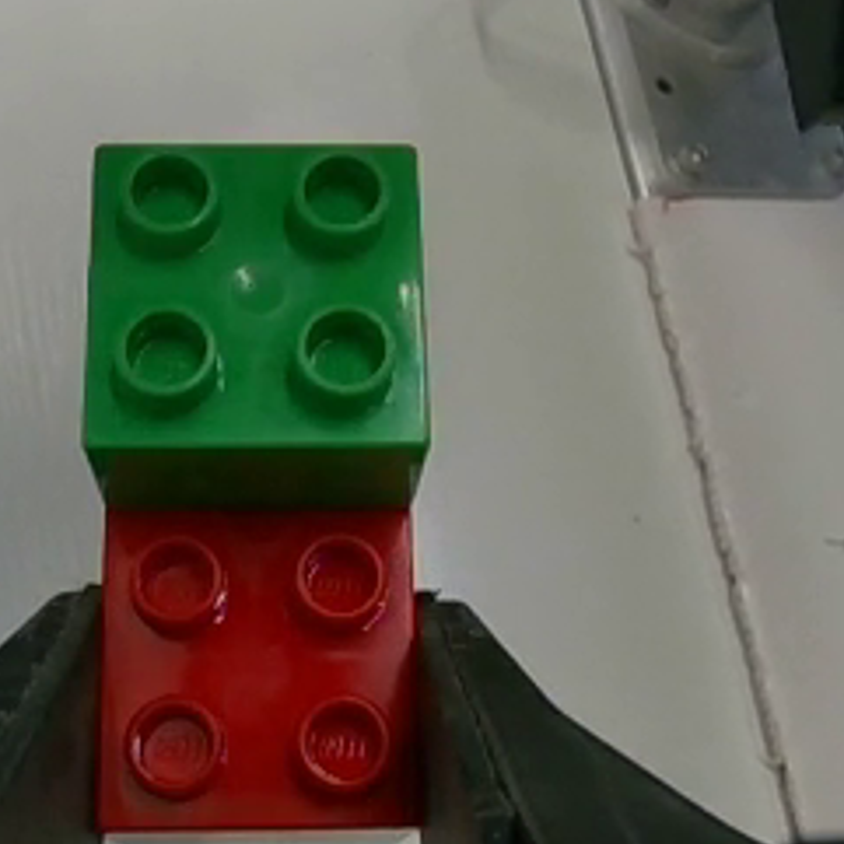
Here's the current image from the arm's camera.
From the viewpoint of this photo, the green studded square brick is 5 inches away.
